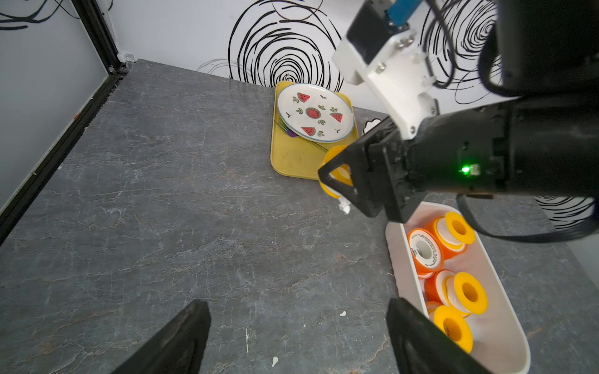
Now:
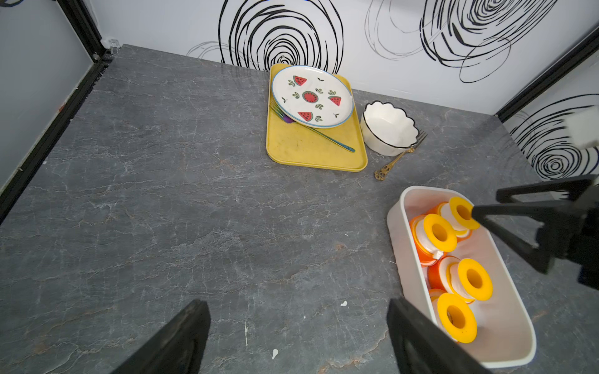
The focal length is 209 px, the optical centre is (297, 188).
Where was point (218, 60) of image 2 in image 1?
[227, 76]
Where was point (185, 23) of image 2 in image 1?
[197, 42]
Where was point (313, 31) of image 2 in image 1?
[317, 52]
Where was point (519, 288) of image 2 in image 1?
[514, 303]
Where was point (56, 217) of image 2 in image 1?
[67, 220]
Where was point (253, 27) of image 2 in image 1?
[261, 47]
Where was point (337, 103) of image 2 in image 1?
[338, 119]
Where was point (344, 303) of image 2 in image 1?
[343, 313]
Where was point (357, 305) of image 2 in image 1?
[356, 316]
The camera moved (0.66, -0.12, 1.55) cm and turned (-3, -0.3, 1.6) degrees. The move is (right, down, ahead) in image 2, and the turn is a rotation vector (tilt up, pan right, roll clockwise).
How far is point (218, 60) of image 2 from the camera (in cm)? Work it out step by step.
In image 1: (227, 76)
Lens distortion: small, but non-square pixels can throw off triangulation
Depth: about 54.1 cm
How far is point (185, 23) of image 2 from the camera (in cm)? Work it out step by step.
In image 1: (197, 42)
Lens distortion: small, but non-square pixels can throw off triangulation
Depth: about 47.9 cm
